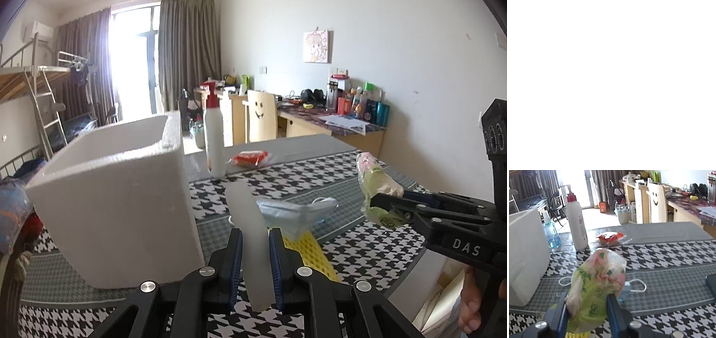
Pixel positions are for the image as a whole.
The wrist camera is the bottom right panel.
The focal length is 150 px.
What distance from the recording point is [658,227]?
1.706 ft

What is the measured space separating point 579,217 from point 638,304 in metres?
0.266

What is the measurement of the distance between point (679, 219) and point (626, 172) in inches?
119.30

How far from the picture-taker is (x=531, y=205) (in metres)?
2.795

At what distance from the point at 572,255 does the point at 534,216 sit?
0.160m

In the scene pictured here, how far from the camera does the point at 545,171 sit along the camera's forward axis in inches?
116.80

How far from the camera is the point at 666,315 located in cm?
21.7

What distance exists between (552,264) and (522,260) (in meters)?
0.131

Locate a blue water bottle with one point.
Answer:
(551,234)

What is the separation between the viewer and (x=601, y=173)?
3.217 metres

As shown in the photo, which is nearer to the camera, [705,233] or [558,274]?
[558,274]

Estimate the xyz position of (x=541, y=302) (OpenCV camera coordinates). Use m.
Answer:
(-0.140, 0.099, 0.254)

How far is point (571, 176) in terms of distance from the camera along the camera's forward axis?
10.837ft

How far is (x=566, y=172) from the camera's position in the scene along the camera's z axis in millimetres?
3229

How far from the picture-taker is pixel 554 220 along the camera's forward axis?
319.5cm

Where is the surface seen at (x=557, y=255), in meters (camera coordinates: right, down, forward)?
(-0.164, 0.003, 0.410)

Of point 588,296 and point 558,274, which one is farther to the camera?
point 558,274

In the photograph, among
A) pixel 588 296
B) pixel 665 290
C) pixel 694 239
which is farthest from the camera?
pixel 694 239

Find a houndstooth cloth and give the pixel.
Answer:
(670, 264)
